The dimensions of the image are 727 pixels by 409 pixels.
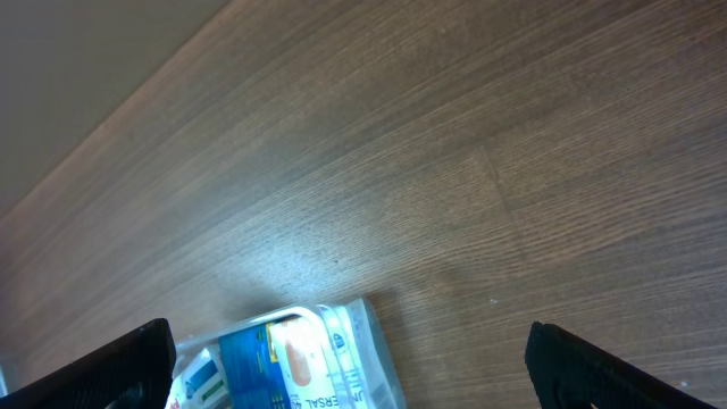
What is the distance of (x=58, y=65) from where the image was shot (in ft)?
1.397

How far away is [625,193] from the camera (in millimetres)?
246

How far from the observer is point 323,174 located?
0.354 meters

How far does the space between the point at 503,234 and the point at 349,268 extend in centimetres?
13.8

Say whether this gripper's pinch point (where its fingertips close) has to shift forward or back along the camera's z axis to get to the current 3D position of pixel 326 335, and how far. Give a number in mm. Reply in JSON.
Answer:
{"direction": "forward", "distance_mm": 198}

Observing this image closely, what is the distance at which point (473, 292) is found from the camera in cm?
28.9

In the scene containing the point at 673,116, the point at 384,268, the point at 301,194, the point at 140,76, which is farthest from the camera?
the point at 140,76

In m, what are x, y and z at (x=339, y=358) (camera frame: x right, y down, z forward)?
(-0.016, 0.122, 0.288)

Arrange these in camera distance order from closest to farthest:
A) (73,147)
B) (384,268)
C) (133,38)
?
(384,268) < (133,38) < (73,147)

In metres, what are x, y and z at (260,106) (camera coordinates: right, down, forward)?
(-0.106, -0.103, 0.392)

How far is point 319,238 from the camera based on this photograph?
354 mm

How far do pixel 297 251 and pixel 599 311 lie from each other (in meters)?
0.255

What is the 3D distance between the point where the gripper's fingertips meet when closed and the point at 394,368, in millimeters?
249

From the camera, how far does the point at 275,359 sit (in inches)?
12.52

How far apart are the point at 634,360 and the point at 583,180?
0.124 m

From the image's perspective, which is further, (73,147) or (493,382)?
(73,147)

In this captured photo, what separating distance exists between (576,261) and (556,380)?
0.205 meters

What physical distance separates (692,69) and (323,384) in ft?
1.107

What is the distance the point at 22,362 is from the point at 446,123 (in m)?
0.783

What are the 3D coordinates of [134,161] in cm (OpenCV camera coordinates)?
(-30.2, -5.5, 49.0)

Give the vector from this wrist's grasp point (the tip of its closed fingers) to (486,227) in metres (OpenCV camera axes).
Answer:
(0.098, -0.016, 0.191)

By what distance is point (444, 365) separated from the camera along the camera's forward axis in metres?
0.296

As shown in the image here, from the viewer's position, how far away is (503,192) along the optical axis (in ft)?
0.921

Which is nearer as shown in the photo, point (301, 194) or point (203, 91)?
point (301, 194)

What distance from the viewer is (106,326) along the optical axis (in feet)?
1.668

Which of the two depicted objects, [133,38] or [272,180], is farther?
[133,38]

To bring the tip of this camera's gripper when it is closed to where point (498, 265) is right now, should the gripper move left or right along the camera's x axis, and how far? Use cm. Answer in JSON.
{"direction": "right", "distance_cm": 10.6}
